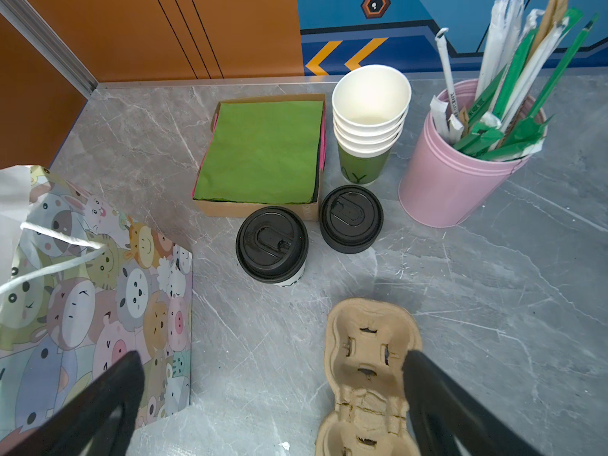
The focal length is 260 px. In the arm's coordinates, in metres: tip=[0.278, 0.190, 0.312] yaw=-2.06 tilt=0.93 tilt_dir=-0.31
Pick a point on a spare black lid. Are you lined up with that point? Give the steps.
Spare black lid: pixel (350, 217)
Spot straight below the gripper: (323, 356)
Gap right in the image ≈ 0.052 m
Gap up in the image ≈ 0.165 m
Image right, in the arm's axes = (cos(yaw), sin(yaw)) = (cos(-2.06), sin(-2.06)) = (-0.470, -0.883)
Image up, in the arm's axes = (-sin(yaw), cos(yaw)) = (0.883, -0.470)
Move = gap right × image right + gap up × image up = 0.052 × (-0.470, -0.883) + 0.165 × (0.883, -0.470) = (0.121, -0.123) m
Goal = tip + move = (0.278, 0.190) + (0.121, -0.123) = (0.399, 0.067) m
Distance to move = √(0.121² + (-0.123)²) = 0.173 m
Lined up (within 0.02 m)? 0.173 ≥ 0.02, so no
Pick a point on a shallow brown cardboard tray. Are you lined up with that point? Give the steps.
Shallow brown cardboard tray: pixel (218, 209)
Spot straight below the gripper: (323, 356)
Gap right in the image ≈ -0.160 m
Gap up in the image ≈ 0.206 m
Image right, in the arm's axes = (cos(yaw), sin(yaw)) = (cos(-2.06), sin(-2.06)) = (-0.470, -0.883)
Image up, in the arm's axes = (-sin(yaw), cos(yaw)) = (0.883, -0.470)
Move = gap right × image right + gap up × image up = -0.160 × (-0.470, -0.883) + 0.206 × (0.883, -0.470) = (0.257, 0.044) m
Goal = tip + move = (0.278, 0.190) + (0.257, 0.044) = (0.535, 0.234) m
Distance to move = √(0.257² + 0.044²) = 0.261 m
Lined up (within 0.02 m)? 0.261 ≥ 0.02, so no
